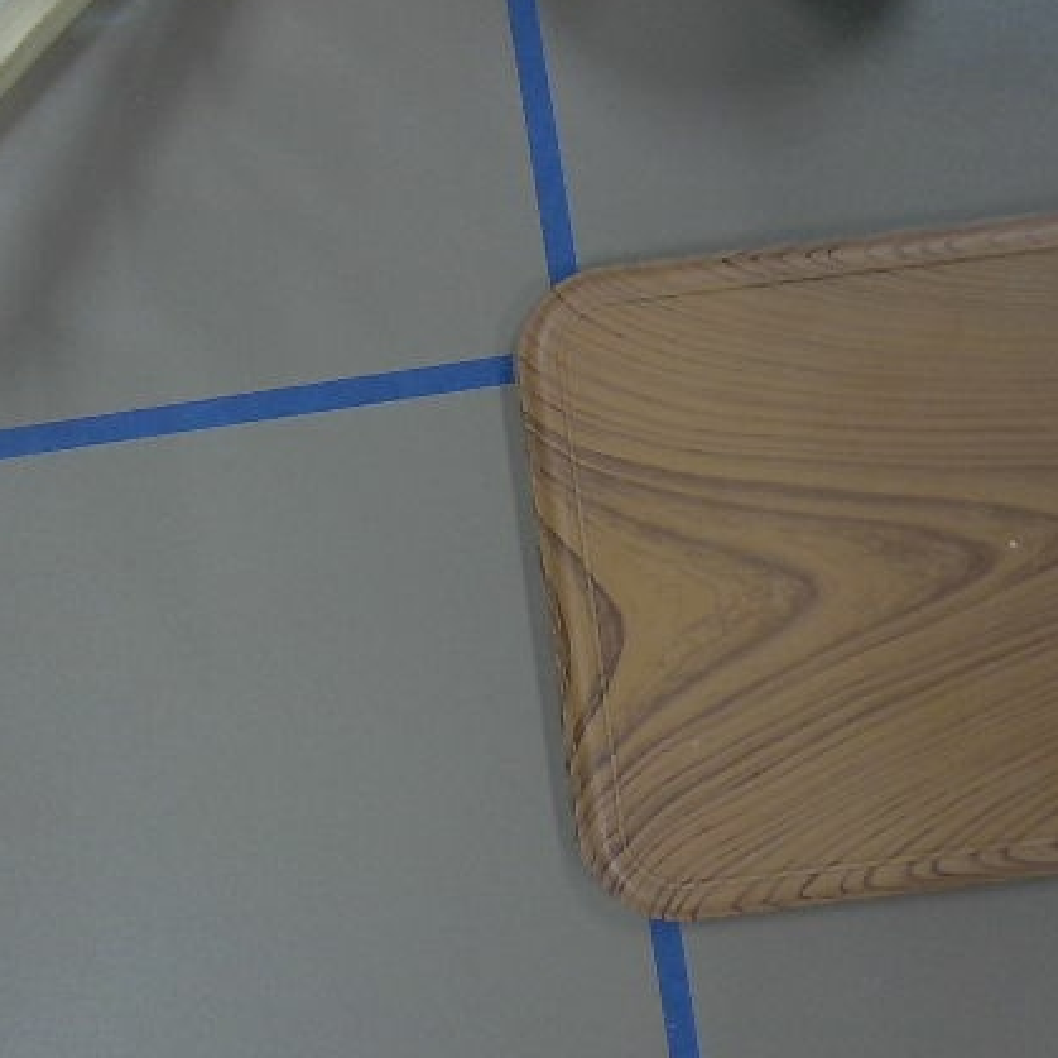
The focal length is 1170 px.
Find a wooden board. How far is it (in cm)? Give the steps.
Position in the image: (882, 503)
Endpoints: (867, 243), (945, 885)
Apparent size = √((945 − 867)² + (885 − 243)²) = 647 px
Physical size ≈ 21.2 cm
Distance from the camera = focal length × physical size / apparent size = 1170 × 21.2 / 647 = 38.3 cm
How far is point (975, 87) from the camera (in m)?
0.403
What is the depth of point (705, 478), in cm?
38.7
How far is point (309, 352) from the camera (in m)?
0.403
